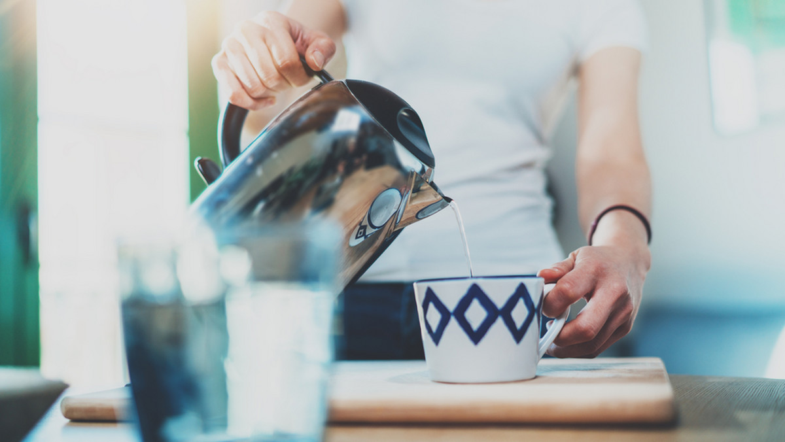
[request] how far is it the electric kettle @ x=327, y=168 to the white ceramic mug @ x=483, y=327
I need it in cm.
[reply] 16.2 cm
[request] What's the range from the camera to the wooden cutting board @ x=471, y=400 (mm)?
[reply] 581 mm
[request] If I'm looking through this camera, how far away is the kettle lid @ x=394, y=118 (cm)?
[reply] 67.1 cm
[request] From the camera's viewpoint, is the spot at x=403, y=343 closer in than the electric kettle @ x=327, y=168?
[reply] no
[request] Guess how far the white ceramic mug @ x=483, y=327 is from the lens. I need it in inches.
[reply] 26.1 in
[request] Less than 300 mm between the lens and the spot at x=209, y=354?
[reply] no
